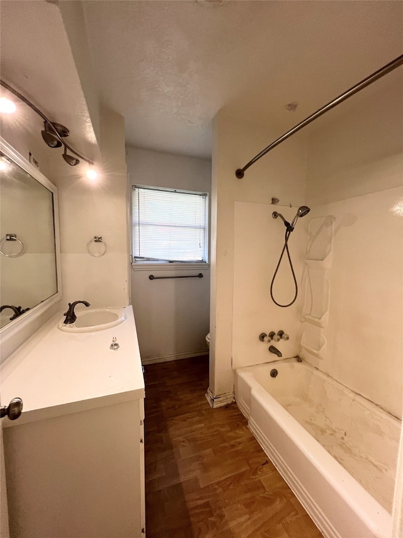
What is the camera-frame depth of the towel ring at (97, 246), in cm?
165.7
